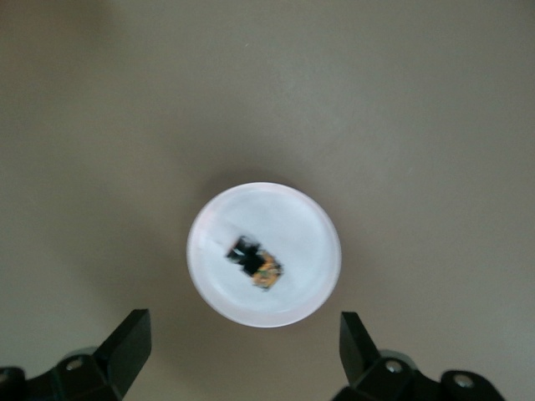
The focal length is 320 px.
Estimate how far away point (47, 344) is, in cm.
46.1
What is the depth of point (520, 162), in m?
0.36
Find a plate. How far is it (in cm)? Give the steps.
Location: (273, 215)
Endpoints: (187, 254), (340, 254)
Size in the image = 340 - 187 = 153 px
Physical size: about 18.9 cm
Depth = focal length * physical size / size in the image = 320 * 18.9 / 153 = 39.5 cm
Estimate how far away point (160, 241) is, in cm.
42.1
